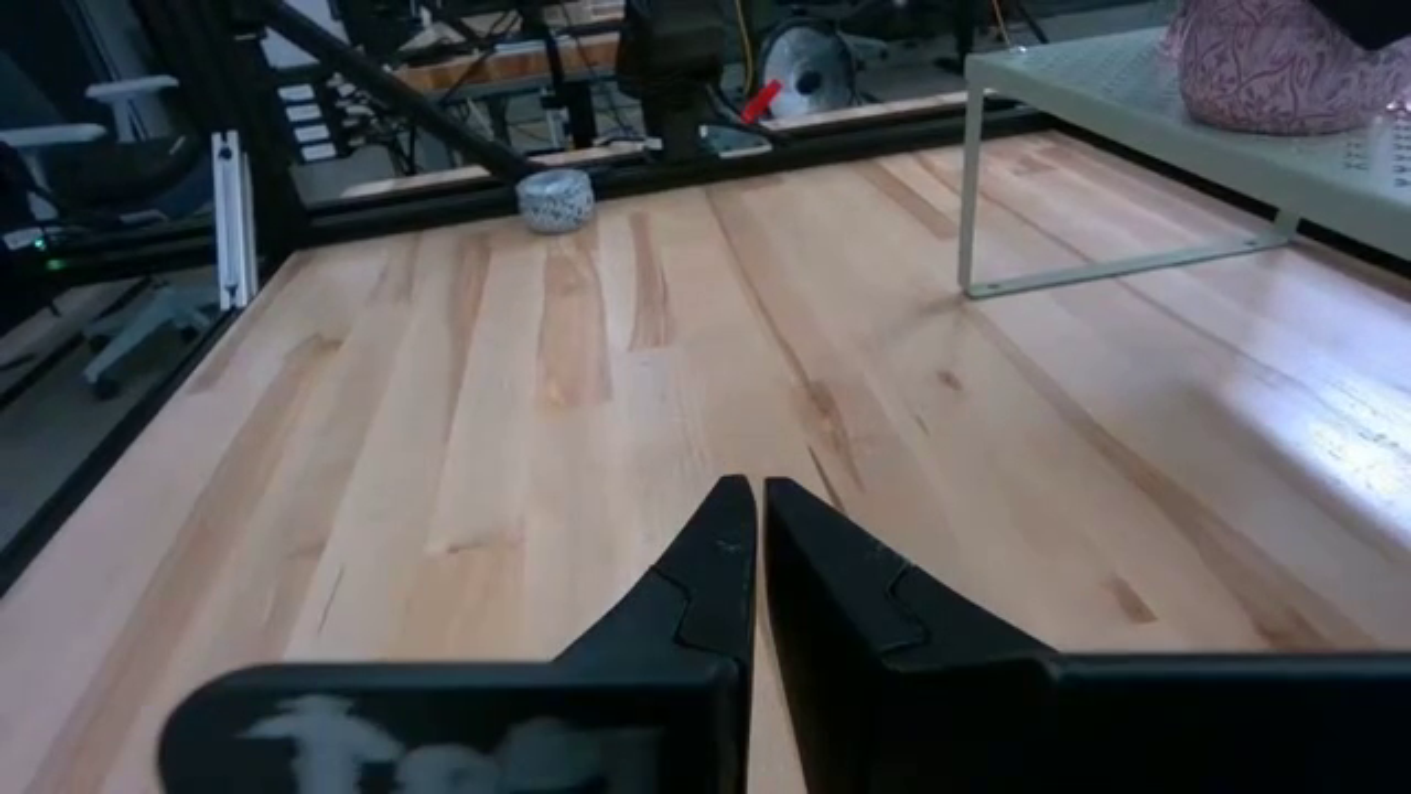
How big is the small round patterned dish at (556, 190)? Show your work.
True size ≈ 6.2 cm
Edges: (519, 201), (594, 201)
Apparent size = 594 − 519 = 75 px
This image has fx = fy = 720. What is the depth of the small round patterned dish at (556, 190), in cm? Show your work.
Distance from the camera = focal length × true size / apparent size = 720 × 6.2 / 75 = 59.5 cm
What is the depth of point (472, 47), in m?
1.54
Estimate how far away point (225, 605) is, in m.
0.29
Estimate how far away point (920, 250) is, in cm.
49.7
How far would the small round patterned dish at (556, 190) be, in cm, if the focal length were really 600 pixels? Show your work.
Distance from the camera = focal length × true size / apparent size = 600 × 6.2 / 75 = 49.6 cm
